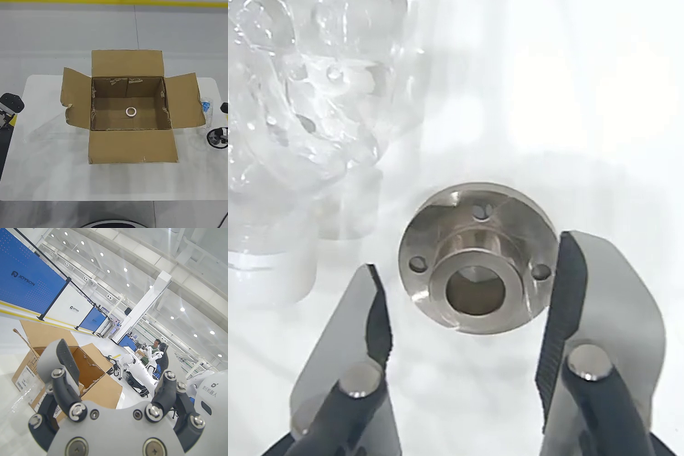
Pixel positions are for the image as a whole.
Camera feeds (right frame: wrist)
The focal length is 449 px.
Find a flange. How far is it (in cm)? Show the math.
Location: (461, 236)
Edges: (468, 333), (486, 182)
Size in the image = sqrt((486 - 468)^2 + (333 - 182)^2) = 152 px
Real size ≈ 4.8 cm
Distance from the camera = focal length * real size / size in the image = 449 * 4.8 / 152 = 14.2 cm
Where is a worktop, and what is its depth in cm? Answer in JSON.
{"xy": [601, 38], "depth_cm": 12.3}
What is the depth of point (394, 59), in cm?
12.3
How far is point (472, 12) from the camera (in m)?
0.122
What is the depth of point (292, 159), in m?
0.118
